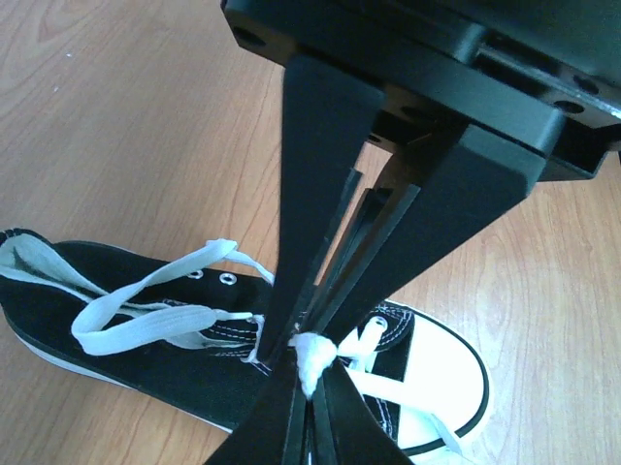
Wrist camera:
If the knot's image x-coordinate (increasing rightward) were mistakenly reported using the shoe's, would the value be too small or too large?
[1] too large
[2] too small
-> [2] too small
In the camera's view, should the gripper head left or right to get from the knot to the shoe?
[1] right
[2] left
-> [2] left
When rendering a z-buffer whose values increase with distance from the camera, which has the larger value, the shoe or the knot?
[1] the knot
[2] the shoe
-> [2] the shoe
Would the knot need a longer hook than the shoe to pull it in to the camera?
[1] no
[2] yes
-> [1] no
